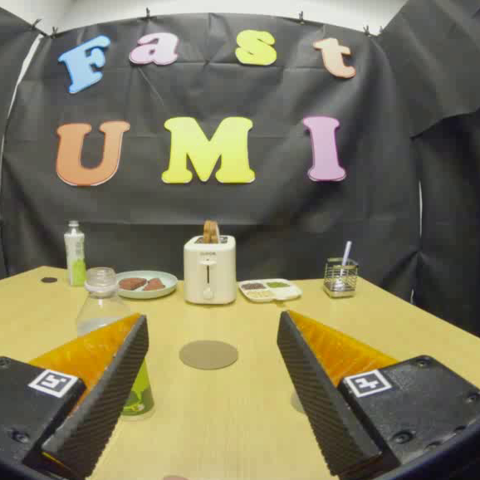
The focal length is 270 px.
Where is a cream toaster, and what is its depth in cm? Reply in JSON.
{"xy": [210, 269], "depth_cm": 60.9}
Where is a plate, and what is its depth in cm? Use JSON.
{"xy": [146, 284], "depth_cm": 73.9}
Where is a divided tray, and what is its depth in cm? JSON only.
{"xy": [269, 289], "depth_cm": 67.8}
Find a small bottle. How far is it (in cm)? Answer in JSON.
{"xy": [74, 253], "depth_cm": 66.5}
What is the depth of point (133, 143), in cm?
96.3
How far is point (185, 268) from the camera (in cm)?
62.7
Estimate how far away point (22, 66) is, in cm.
87.6
